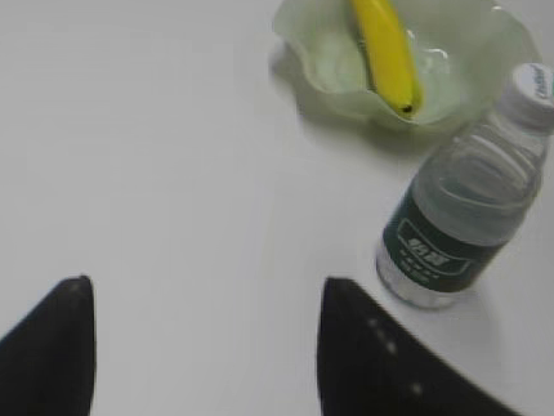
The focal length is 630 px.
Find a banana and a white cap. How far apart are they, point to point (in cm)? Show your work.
Banana: pixel (393, 79), depth: about 48.0 cm
White cap: pixel (540, 98), depth: about 28.9 cm
Gap in the image plane: about 3.2 cm
Depth gap = 48.0 - 28.9 = 19.1 cm
Distance = sqrt(gap in the image plane^2 + depth gap^2) = sqrt(3.2^2 + 19.1^2) = 19.4 cm
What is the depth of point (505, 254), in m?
0.438
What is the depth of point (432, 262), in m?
0.364
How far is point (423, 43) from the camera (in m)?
0.587
